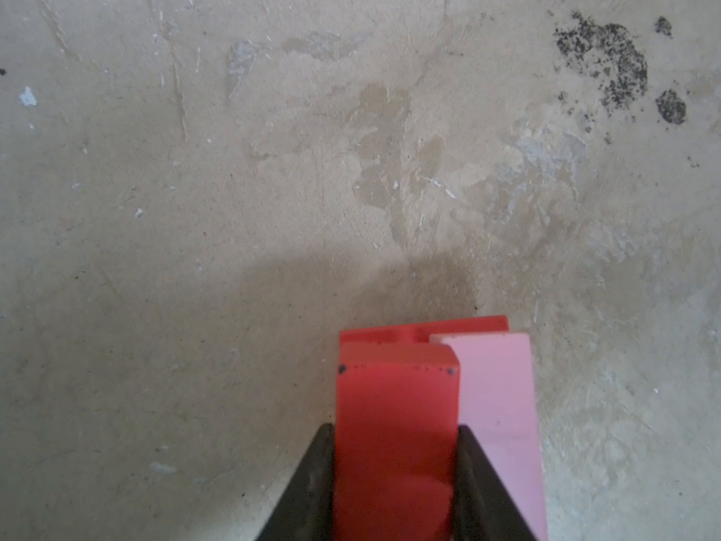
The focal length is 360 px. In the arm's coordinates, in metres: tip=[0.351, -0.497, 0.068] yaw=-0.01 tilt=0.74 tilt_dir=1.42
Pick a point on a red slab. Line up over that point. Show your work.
Red slab: pixel (397, 383)
Spot straight below the gripper: (390, 451)
Gap right in the image ≈ 0.000 m
Gap up in the image ≈ 0.017 m
Image right, in the arm's axes = (cos(yaw), sin(yaw)) = (cos(-0.01), sin(-0.01)) = (1.000, -0.010)
Image up, in the arm's axes = (-sin(yaw), cos(yaw)) = (0.010, 1.000)
Move = gap right * image right + gap up * image up = 0.000 * (1.000, -0.010) + 0.017 * (0.010, 1.000) = (0.000, 0.017) m
New position = tip + move = (0.351, -0.497) + (0.000, 0.017) = (0.351, -0.480) m
Length of the move = sqrt(0.000^2 + 0.017^2) = 0.017 m
Lined up to begin with (within 0.02 m)? 0.017 < 0.02, so yes
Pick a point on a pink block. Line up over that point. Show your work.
Pink block: pixel (495, 356)
Spot straight below the gripper: (390, 451)
Gap right in the image ≈ 0.034 m
Gap up in the image ≈ 0.021 m
Image right, in the arm's axes = (cos(yaw), sin(yaw)) = (cos(-0.01), sin(-0.01)) = (1.000, -0.010)
Image up, in the arm's axes = (-sin(yaw), cos(yaw)) = (0.010, 1.000)
Move = gap right * image right + gap up * image up = 0.034 * (1.000, -0.010) + 0.021 * (0.010, 1.000) = (0.034, 0.021) m
New position = tip + move = (0.351, -0.497) + (0.034, 0.021) = (0.385, -0.476) m
Length of the move = sqrt(0.034^2 + 0.021^2) = 0.040 m
Lined up to begin with (within 0.02 m)? 0.040 >= 0.02, so no
